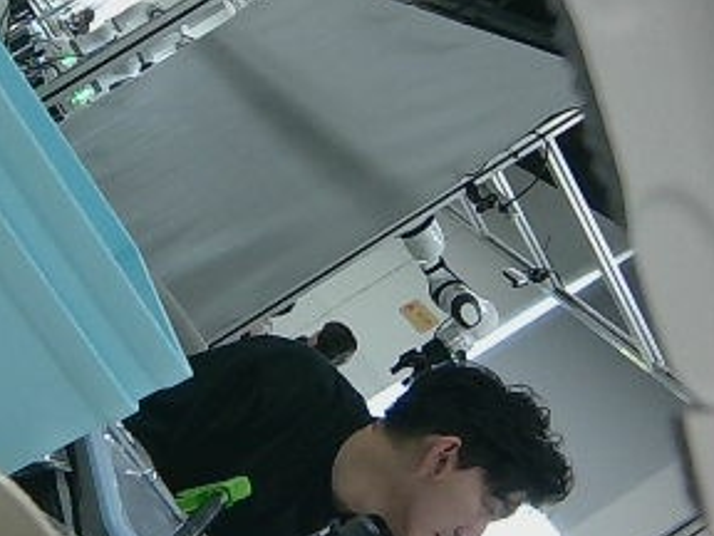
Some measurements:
What's the z-distance of the point at column 53, row 492 from the camera? Measure in m.
0.807 metres.

The point at column 707, row 207 — depth? Measure in m.
0.081 metres.

Report the depth value at the point at column 8, row 150. Measure in m.
0.518 metres.

What is the distance between the camera and the point at column 110, row 269? Measure in m.
0.550 metres.

I'm checking: the point at column 38, row 348 further than 1.1 metres from the camera?
No.

Give me the range from the camera to the point at column 58, row 430. Measure in m.
0.568 metres.

How far off is the point at column 164, row 361 from whoever took this picture? Measure in m.
0.573 metres.

how far is the point at column 8, row 150 from the point at column 164, row 361 in real life
Measure in m.
0.132 metres.

